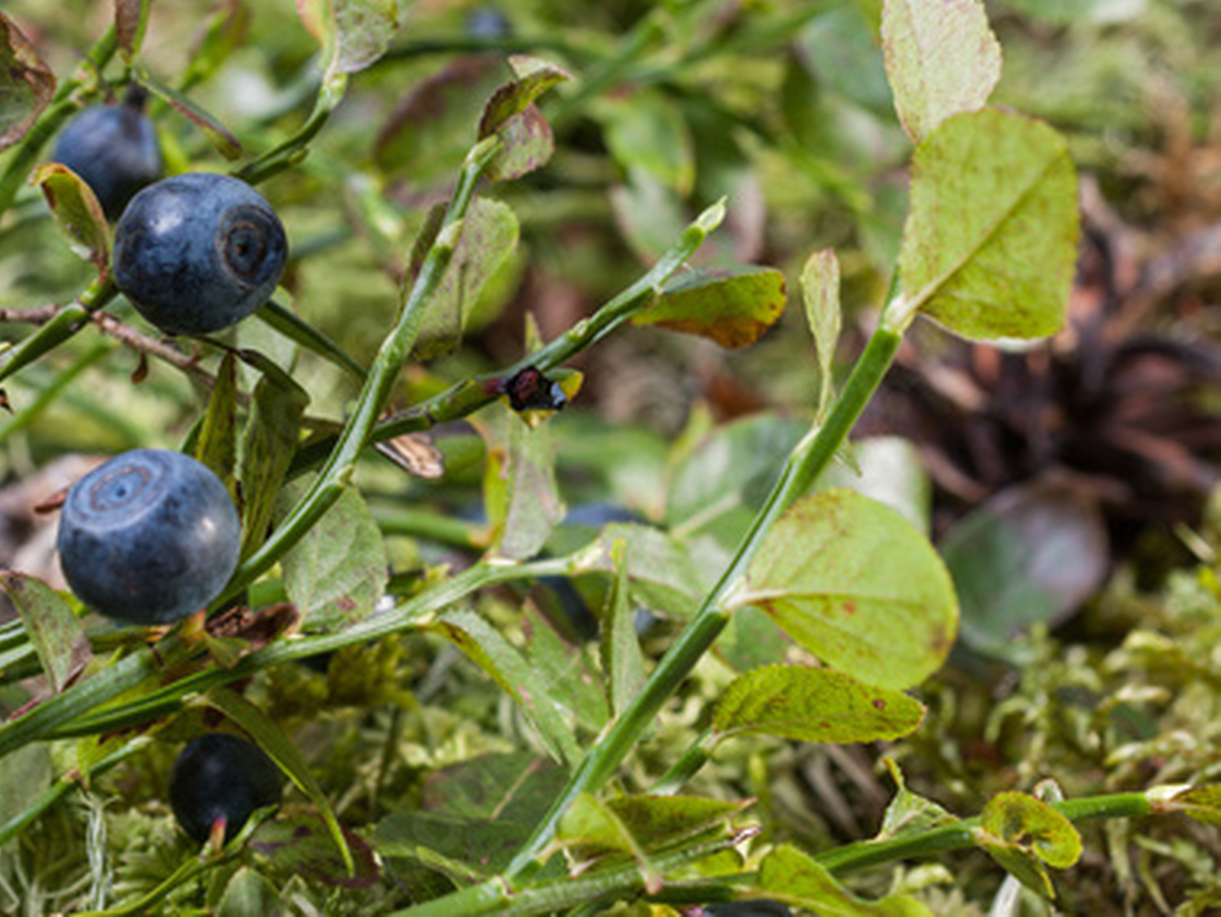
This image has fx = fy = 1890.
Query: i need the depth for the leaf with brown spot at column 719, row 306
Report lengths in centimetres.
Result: 9.5 centimetres.
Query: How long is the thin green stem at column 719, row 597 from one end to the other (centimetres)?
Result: I'd say 3.0 centimetres.
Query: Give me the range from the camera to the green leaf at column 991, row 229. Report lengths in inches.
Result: Close to 3.2 inches.
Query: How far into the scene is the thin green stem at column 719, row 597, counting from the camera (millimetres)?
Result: Approximately 85 millimetres.
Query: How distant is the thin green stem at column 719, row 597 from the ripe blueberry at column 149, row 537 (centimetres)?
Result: It's about 2.5 centimetres.
